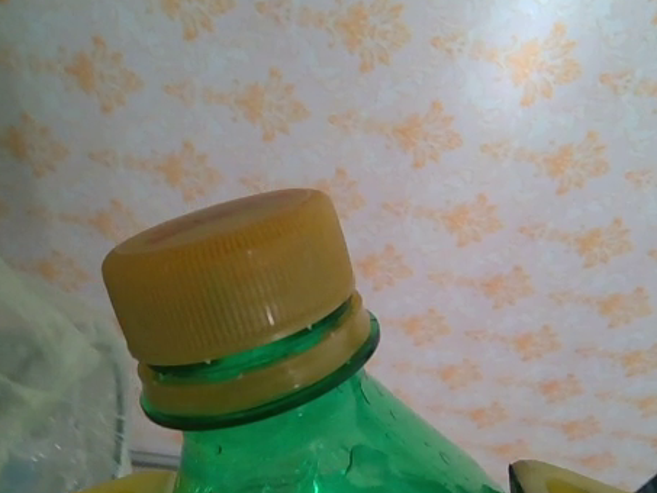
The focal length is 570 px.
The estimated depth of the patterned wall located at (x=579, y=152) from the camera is 44.8 centimeters.
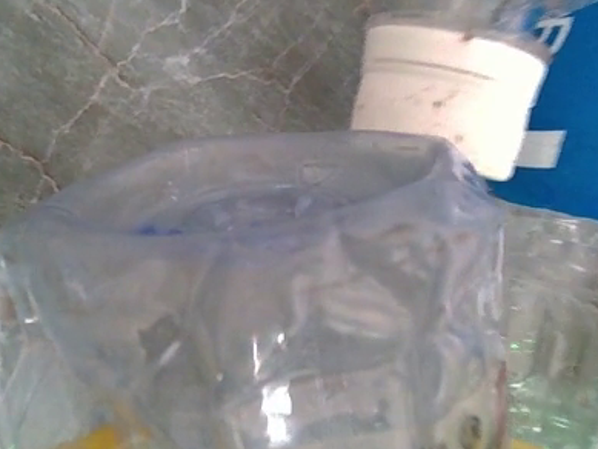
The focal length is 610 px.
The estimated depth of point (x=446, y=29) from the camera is 9.6 centimeters.
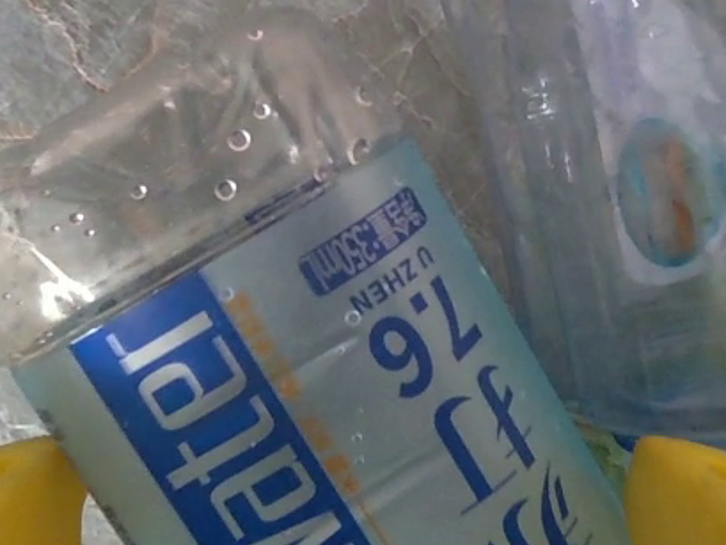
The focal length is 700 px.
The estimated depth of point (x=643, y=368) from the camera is 13.1 centimeters.
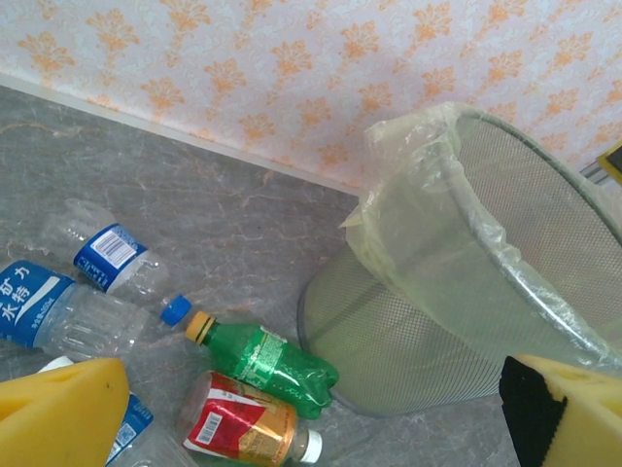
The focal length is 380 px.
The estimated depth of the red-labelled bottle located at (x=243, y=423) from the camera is 32.4 centimeters.
